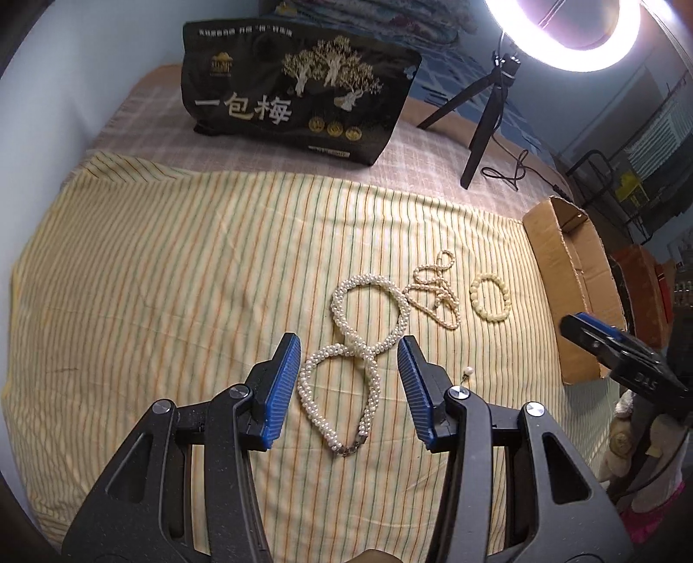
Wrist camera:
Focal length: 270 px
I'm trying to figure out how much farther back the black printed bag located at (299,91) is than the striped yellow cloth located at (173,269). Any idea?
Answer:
30 mm
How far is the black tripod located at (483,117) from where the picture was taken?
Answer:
278 mm
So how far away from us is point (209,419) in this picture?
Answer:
61 mm
